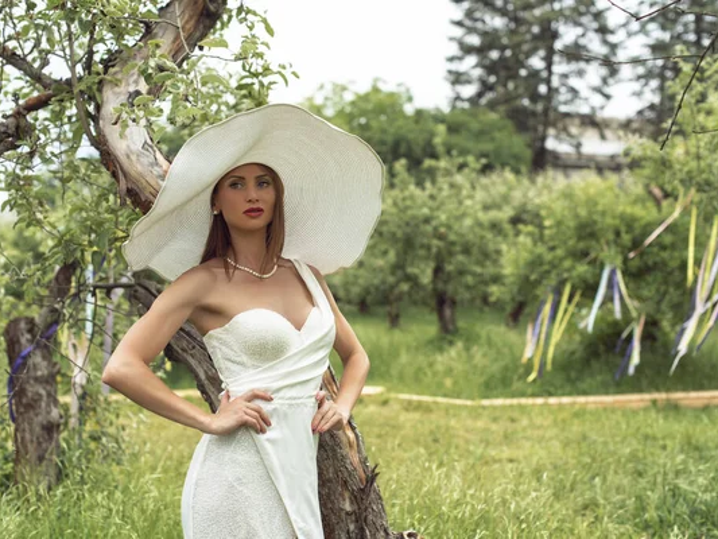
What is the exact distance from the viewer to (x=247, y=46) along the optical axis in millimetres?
3239

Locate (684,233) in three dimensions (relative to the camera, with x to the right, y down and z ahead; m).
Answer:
(3.28, -0.36, 9.08)

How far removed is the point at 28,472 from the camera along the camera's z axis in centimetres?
454

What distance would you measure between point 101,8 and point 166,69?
28cm

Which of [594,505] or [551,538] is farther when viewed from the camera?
[594,505]

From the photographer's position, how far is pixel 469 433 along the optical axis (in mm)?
7771

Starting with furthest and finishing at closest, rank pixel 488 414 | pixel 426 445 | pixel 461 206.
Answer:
pixel 461 206
pixel 488 414
pixel 426 445

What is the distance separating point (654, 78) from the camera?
25.1 meters

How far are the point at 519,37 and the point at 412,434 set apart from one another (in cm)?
2057

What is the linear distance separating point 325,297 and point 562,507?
2735 mm

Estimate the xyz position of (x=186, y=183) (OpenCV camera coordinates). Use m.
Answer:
(-0.46, -0.23, 2.42)

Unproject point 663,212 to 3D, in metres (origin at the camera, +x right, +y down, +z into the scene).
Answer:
(3.12, -0.59, 9.26)

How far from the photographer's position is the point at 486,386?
9.98 m

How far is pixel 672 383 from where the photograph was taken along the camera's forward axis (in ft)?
30.8

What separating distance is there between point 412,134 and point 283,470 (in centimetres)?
1982

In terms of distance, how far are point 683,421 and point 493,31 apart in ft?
69.7

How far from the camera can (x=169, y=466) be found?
576 cm

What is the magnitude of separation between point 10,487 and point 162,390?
2.66 meters

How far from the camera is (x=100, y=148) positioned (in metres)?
3.31

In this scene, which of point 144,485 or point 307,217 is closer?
point 307,217

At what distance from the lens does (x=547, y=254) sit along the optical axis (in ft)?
31.0

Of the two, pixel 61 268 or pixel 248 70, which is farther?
pixel 61 268

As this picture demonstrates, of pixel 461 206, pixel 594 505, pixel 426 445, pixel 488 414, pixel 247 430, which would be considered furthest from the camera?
pixel 461 206
